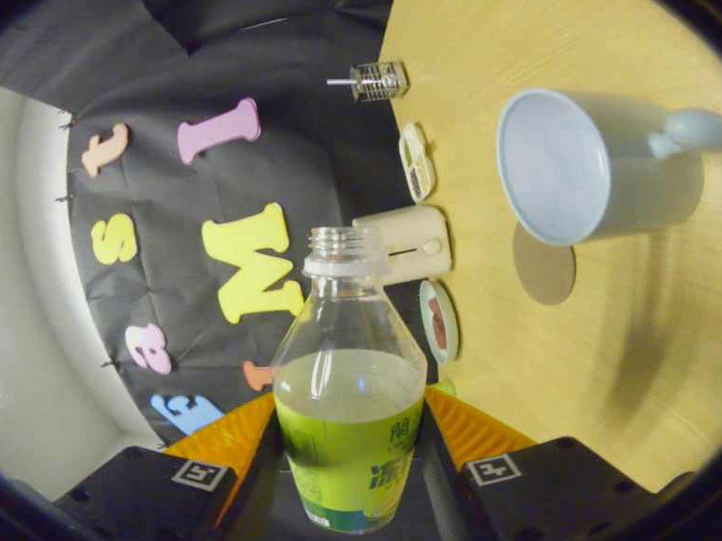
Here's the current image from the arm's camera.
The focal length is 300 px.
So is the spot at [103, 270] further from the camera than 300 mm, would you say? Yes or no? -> yes
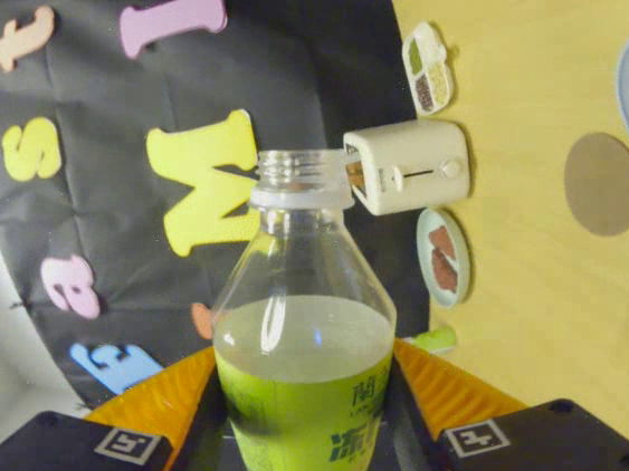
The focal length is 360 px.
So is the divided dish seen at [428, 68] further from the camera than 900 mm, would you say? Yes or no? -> no
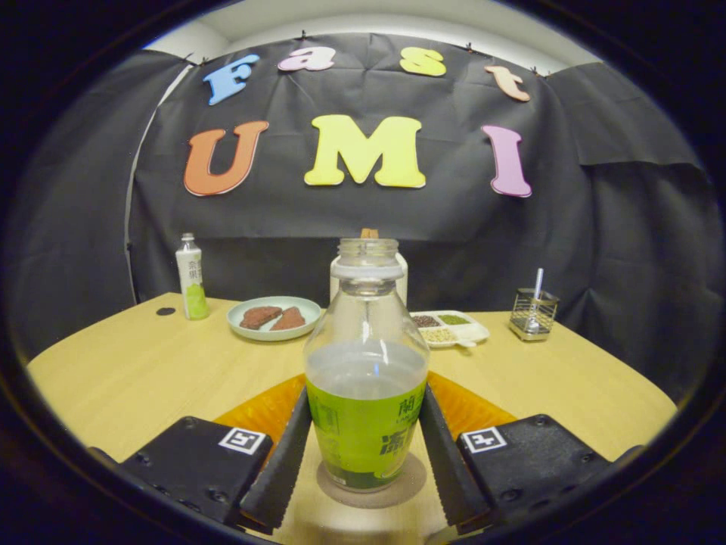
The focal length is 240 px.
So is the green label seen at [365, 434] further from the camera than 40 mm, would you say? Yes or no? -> yes
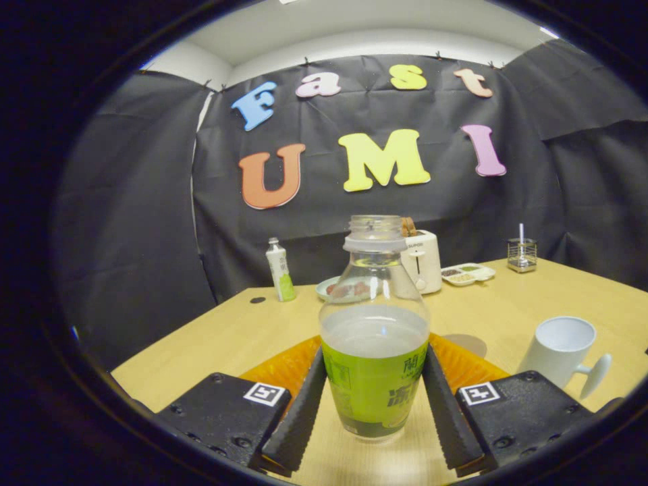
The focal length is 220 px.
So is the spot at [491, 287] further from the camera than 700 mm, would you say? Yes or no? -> no
